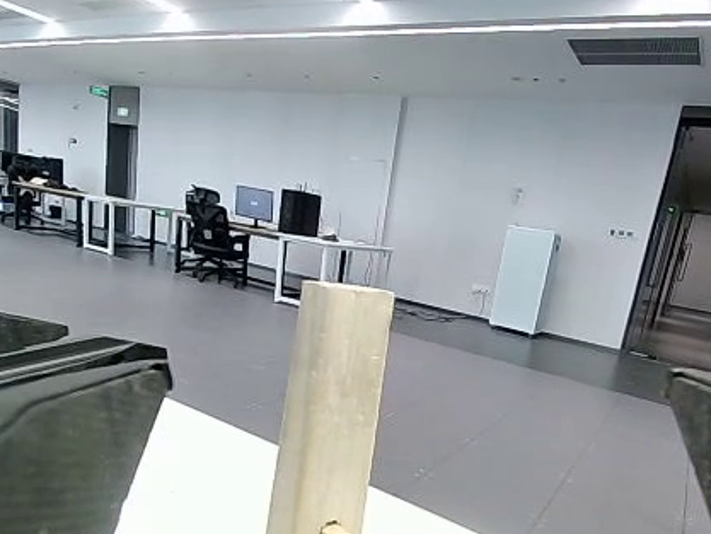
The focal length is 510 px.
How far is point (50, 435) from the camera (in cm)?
6.5
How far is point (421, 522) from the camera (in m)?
0.461
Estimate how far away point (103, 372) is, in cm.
7.8
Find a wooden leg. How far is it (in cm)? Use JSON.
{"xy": [340, 357], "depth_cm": 19.0}
